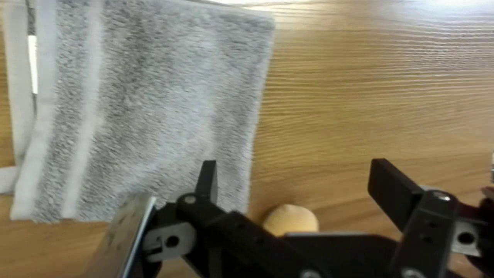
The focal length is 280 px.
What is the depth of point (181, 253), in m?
0.114
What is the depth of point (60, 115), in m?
0.210
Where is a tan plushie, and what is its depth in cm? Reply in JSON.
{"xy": [290, 219], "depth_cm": 26.7}
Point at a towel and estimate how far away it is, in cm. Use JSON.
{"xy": [153, 64], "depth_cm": 22.2}
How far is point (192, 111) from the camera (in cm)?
23.7
